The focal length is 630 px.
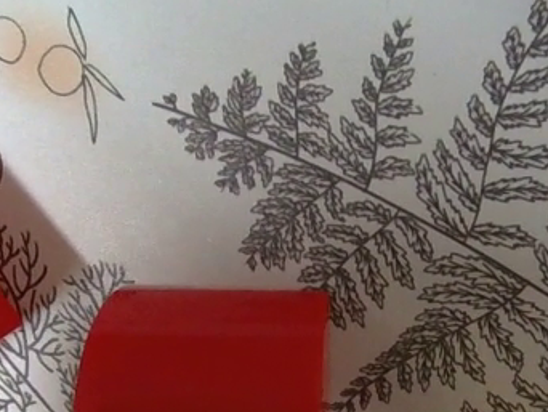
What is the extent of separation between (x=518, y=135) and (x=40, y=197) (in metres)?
0.066

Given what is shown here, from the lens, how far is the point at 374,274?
0.086m

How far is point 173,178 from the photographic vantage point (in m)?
0.088

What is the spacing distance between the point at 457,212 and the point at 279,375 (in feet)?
0.105

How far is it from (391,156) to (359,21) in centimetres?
1.7

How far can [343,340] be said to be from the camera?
88mm

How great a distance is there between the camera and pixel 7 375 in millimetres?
97

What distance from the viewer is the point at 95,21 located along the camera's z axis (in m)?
0.086

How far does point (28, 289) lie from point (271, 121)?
4.5 centimetres

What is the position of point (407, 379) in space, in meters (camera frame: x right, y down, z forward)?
(0.019, 0.025, 0.088)

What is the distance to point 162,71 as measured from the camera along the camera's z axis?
0.281ft

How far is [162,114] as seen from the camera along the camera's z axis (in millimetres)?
87

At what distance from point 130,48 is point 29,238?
32 millimetres

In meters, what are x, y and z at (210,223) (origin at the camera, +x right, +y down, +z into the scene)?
(-0.009, 0.003, 0.088)

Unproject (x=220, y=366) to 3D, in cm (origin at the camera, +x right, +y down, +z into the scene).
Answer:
(-0.7, 1.9, 7.4)

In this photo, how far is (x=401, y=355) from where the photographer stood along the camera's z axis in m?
0.087

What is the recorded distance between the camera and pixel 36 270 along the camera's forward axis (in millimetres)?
93
